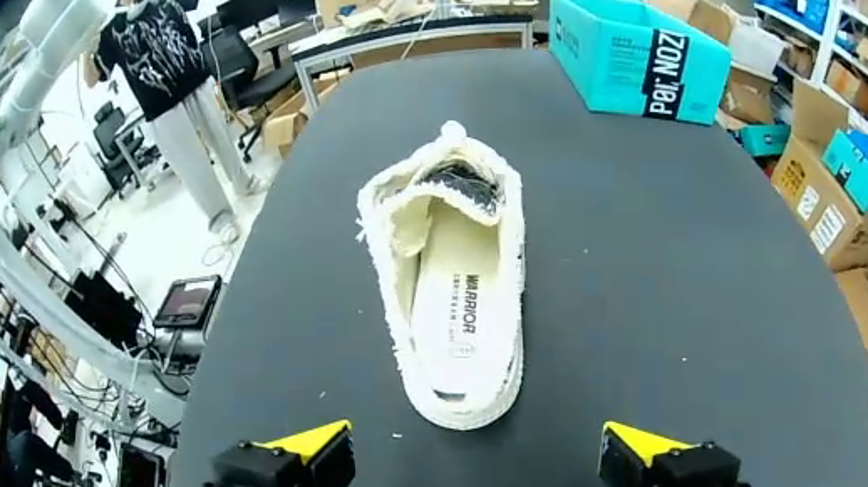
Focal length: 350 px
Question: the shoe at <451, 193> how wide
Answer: About 8.4 cm, judging by the image.

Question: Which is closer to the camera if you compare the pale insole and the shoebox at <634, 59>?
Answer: Going with the pale insole.

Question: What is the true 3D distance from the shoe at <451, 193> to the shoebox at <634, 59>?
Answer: My estimate is 38.8 cm.

